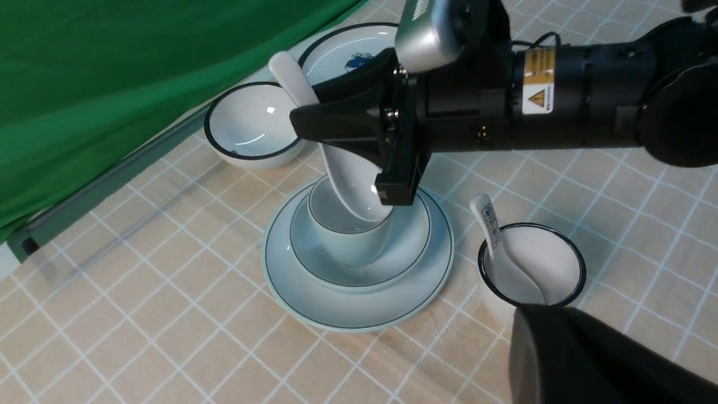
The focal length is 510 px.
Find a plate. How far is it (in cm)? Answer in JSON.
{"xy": [340, 312], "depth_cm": 44.1}
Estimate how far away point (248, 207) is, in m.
0.537
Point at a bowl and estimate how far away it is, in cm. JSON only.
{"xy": [253, 139], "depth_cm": 56.3}
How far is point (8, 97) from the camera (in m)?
0.490
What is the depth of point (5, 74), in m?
0.477
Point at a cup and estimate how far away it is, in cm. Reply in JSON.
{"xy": [355, 237], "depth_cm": 39.8}
